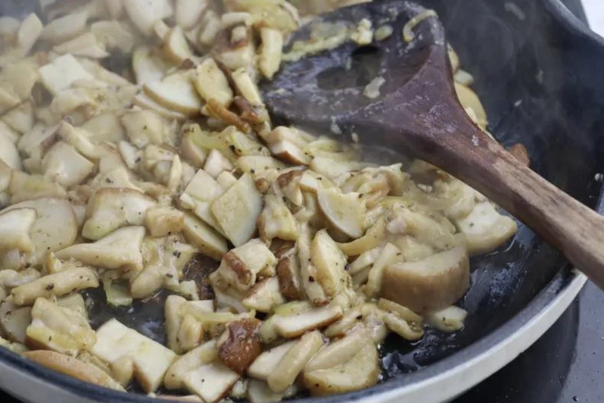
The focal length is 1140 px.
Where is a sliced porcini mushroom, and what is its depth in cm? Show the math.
Position in the image: (73, 368)
Opposite edges: (23, 353), (124, 388)
Size in pixels = √((124 − 23)² + (388 − 353)²) = 107 px
Actual size ≈ 3.3 cm
Distance = focal length × actual size / size in pixels = 1140 × 3.3 / 107 = 35.2 cm
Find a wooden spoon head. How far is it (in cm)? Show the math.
Position in the image: (368, 75)
Opposite edges: (263, 85), (449, 67)
Size in pixels = √((449 − 263)² + (85 − 67)²) = 187 px
Actual size ≈ 7.2 cm
Distance = focal length × actual size / size in pixels = 1140 × 7.2 / 187 = 43.9 cm
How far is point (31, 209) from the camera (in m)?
0.405
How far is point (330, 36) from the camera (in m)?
0.462
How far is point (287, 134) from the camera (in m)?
0.431
